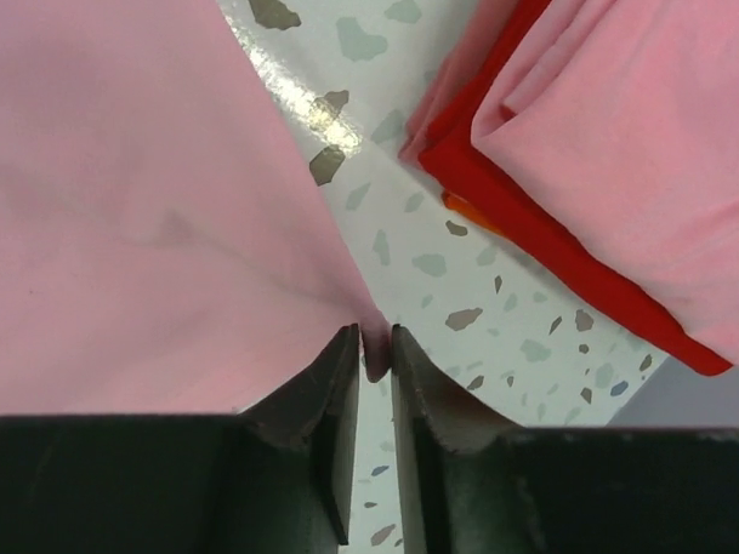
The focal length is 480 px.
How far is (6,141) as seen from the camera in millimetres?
161

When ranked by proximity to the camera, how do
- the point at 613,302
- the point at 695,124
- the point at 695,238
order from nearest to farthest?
1. the point at 695,124
2. the point at 695,238
3. the point at 613,302

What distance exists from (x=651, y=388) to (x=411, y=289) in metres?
0.237

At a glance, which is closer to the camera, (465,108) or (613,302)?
(465,108)

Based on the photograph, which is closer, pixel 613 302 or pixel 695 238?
pixel 695 238

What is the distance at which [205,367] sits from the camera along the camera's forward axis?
216 mm

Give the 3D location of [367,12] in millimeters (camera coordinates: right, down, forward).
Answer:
(-1, -103, 185)

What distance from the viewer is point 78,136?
0.166 m

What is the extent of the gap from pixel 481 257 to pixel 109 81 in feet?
0.593

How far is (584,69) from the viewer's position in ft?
0.451

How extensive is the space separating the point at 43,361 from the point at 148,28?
135 mm

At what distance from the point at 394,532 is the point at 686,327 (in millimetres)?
219

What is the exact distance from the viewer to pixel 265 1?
17.3cm

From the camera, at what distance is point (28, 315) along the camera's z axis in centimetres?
18.5

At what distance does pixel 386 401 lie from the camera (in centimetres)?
26.8

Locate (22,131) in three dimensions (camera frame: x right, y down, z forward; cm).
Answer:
(-11.7, -4.9, 16.1)

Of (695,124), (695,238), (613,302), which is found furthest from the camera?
(613,302)

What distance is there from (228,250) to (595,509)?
7.10 inches

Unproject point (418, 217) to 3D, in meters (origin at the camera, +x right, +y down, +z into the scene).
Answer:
(0.023, -0.028, 0.229)

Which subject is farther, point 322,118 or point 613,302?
point 613,302

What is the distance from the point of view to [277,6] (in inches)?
6.87

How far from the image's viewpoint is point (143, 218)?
0.597ft

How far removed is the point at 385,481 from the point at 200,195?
20.6 centimetres
